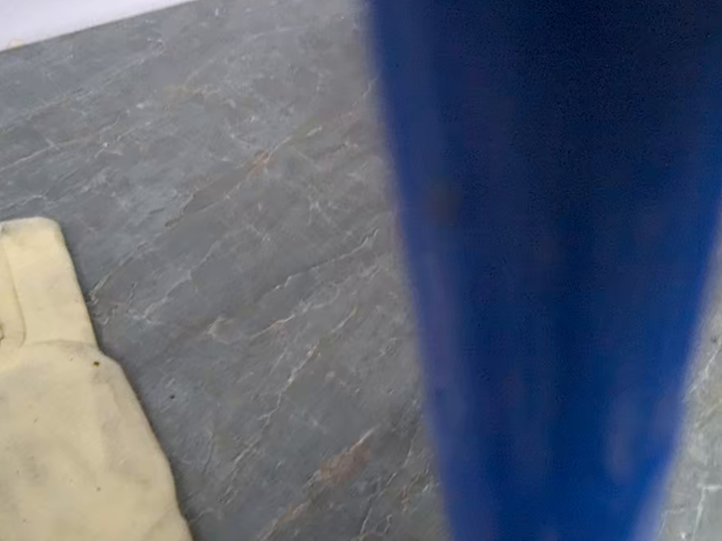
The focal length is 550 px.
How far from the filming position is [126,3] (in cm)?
52.4

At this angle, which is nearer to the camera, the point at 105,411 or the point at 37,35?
the point at 105,411

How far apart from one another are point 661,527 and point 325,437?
163 millimetres

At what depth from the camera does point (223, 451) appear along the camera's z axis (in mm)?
282

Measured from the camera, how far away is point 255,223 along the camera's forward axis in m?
0.366

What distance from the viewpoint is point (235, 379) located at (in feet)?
0.996

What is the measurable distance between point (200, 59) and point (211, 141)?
96 mm

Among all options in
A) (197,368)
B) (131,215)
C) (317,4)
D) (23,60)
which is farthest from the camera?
(317,4)

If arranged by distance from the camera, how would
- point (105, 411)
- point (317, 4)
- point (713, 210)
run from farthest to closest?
point (317, 4) → point (105, 411) → point (713, 210)

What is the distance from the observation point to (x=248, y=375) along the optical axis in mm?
304

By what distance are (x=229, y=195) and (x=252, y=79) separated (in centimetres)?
11.6

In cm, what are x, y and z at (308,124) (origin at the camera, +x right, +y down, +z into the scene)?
(-3.2, -9.7, 41.8)

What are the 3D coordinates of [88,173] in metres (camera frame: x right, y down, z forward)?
(-0.159, -0.056, 0.407)

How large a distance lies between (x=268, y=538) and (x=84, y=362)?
0.392 feet

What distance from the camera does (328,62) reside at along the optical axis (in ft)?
1.521

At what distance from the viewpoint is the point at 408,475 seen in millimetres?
260

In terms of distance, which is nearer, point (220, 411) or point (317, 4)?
point (220, 411)

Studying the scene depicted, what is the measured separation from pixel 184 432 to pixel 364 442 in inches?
3.24

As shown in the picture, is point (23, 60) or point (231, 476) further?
point (23, 60)

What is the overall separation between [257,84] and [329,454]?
28.2 centimetres

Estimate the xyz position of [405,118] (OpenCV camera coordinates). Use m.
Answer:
(0.004, -0.011, 0.042)

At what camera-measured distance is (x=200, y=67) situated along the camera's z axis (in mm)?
470

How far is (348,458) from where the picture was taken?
10.65 inches
